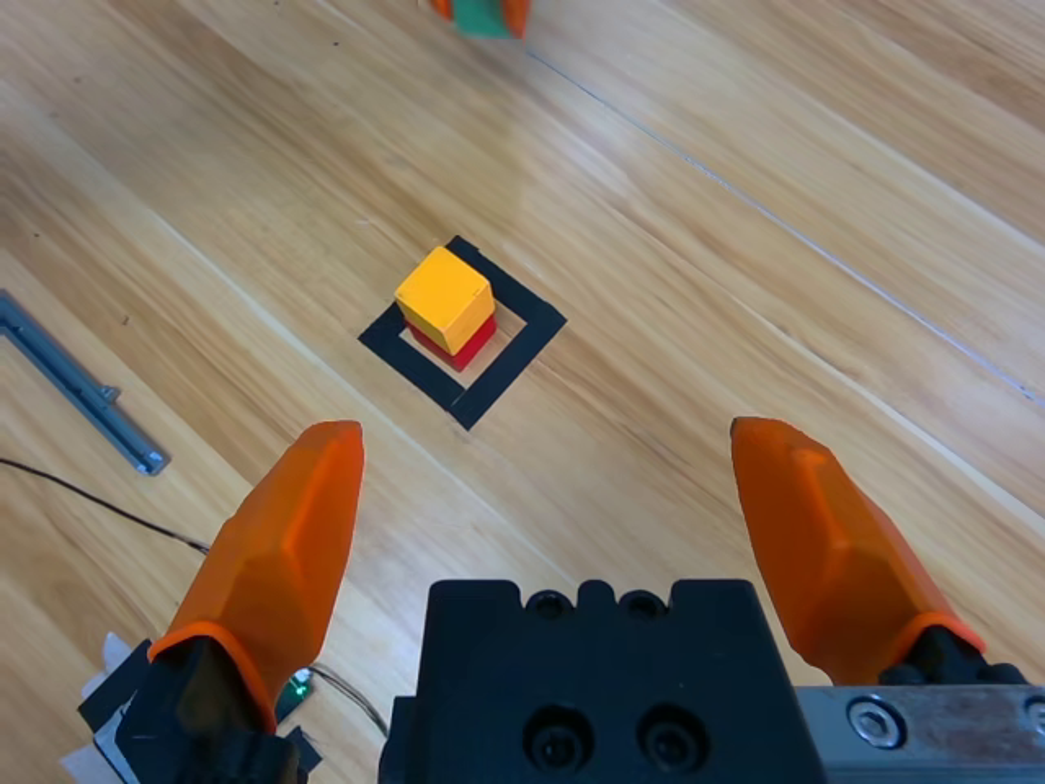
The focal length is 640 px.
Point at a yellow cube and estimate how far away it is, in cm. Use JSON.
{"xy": [444, 298], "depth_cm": 36.0}
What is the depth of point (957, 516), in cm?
39.9
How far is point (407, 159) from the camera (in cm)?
47.4
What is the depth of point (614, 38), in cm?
49.6
